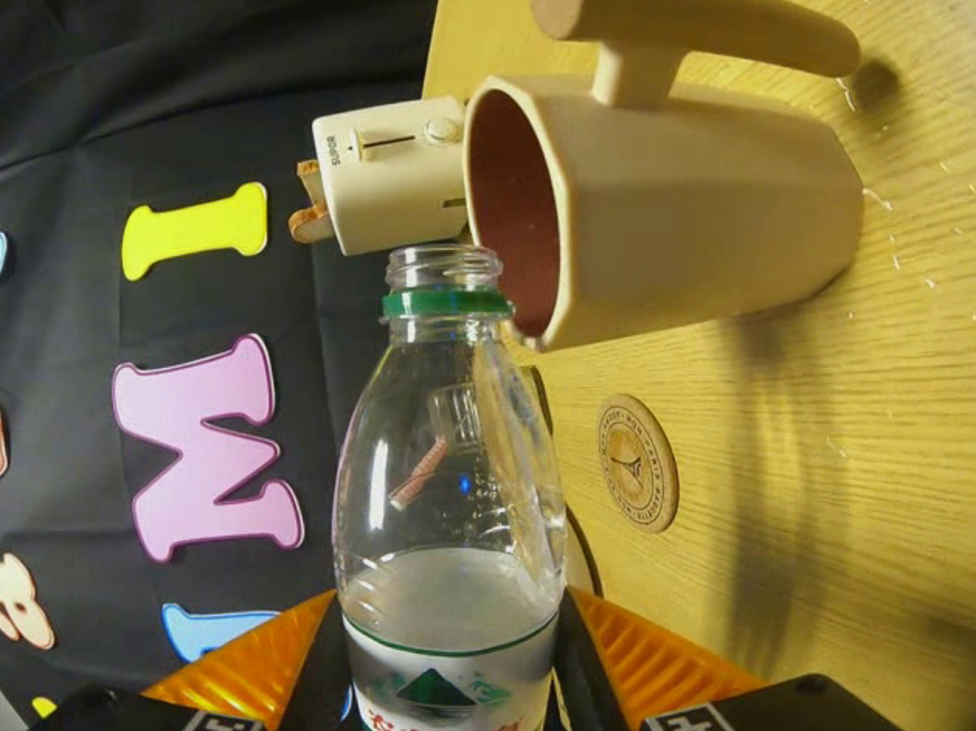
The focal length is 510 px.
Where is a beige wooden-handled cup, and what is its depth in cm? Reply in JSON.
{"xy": [664, 204], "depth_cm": 9.8}
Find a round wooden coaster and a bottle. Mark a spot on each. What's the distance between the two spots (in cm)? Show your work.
Round wooden coaster: pixel (636, 457), depth ~ 31.3 cm
Bottle: pixel (450, 498), depth ~ 10.8 cm
Difference across the image ~ 11.7 cm
Depth difference = 31.3 - 10.8 = 20.5 cm
Total distance = sqrt(difference across the image**2 + depth difference**2) = sqrt(11.7**2 + 20.5**2) = 23.6 cm
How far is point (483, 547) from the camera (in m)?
0.11
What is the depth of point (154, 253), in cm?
73.5
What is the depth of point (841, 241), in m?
0.12
